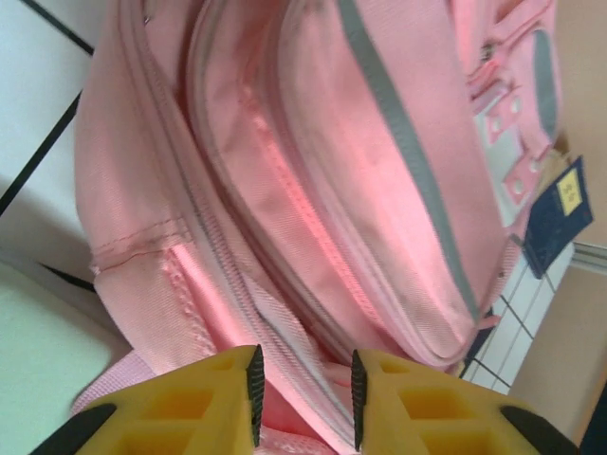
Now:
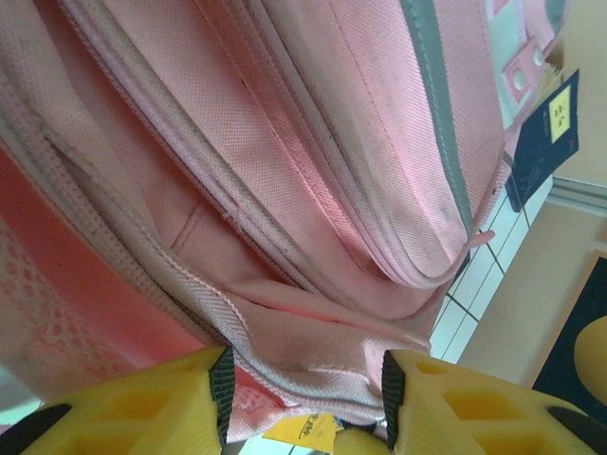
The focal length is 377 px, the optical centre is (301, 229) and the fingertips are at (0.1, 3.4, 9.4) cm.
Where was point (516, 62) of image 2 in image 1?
[514, 173]
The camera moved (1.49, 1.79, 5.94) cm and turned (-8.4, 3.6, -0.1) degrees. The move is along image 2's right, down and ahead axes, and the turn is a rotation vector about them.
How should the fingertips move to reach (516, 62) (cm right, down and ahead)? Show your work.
Match in image 1: (514, 173)
Lens distortion: small
With the camera's turn undone = (514, 173) rotated by (8.4, -3.6, 0.1) degrees = (490, 118)
Disparity in y = 118 - 62 = 56 px
Pixels from centre = 118 - 229 = -111 px
Depth = (focal length · move down - pixels from centre · move ahead) / disparity = (377 · 1.79 - (-111) · 5.94) / 56 = (674.83 - (-659.34)) / 56 = 1334.17 / 56 = 23.8 cm
Right of the camera ≈ 13.8 cm
Down from the camera ≈ -10.7 cm
Offset = (right, down, depth) - fingertips = (13.8, -10.7, 23.8) - (0.1, 3.4, 9.4) = (13.7, -14.1, 14.4) cm
Between the fingers? no
